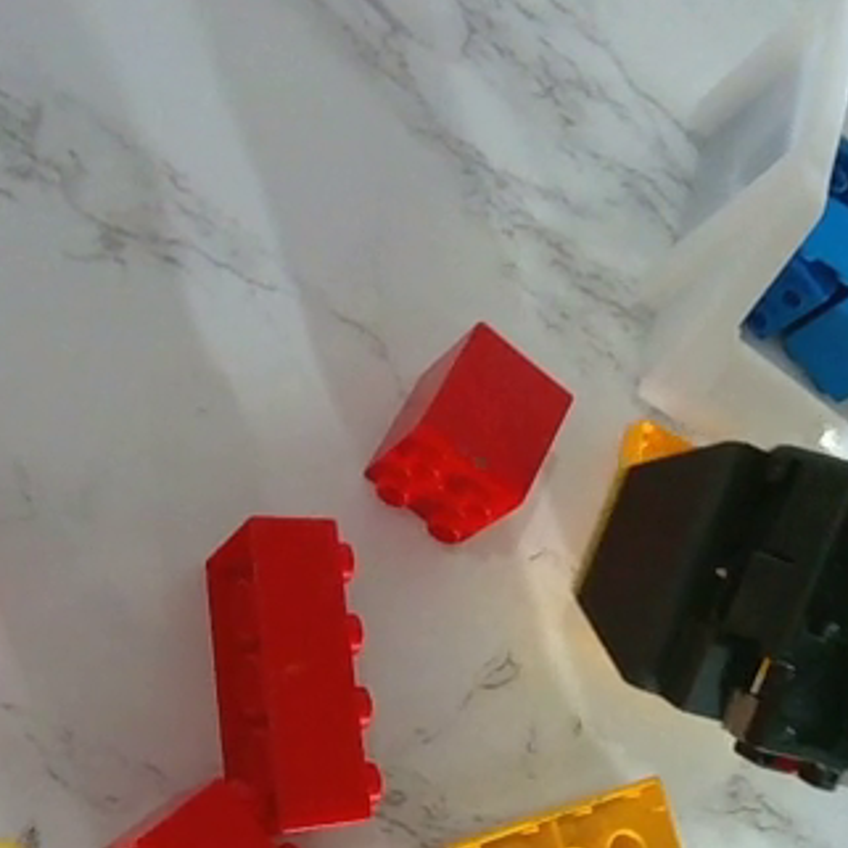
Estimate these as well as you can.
Which border of the frame, right or left, lies furthest from the loose red bricks?
1: right 2: left
Answer:
1
Imagine arms parked at each side of the frame. Which arm, left or right, would need to stretch less to reach the loose red bricks?
1: right 2: left
Answer:
2
